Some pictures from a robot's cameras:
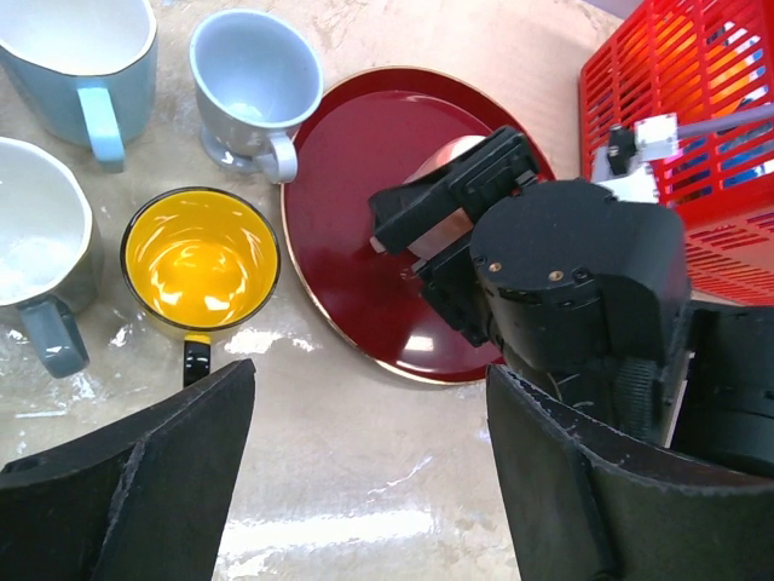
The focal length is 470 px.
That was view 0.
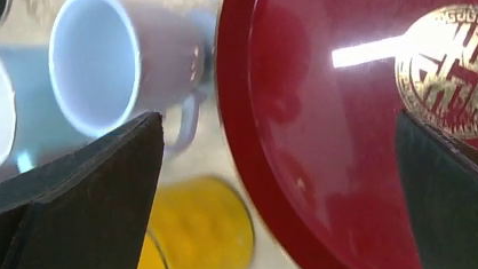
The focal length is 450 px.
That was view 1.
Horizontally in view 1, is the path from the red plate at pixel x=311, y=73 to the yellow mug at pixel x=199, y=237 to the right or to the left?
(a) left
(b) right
a
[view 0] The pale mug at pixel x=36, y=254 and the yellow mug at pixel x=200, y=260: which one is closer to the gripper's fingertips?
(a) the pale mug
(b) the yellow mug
b
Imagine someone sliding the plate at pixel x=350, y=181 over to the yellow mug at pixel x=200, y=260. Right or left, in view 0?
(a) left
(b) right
a
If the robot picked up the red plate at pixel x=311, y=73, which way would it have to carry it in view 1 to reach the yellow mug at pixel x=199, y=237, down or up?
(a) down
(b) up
a
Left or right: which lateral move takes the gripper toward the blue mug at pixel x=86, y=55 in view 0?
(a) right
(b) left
b
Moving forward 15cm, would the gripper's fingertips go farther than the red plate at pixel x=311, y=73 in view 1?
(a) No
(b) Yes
b
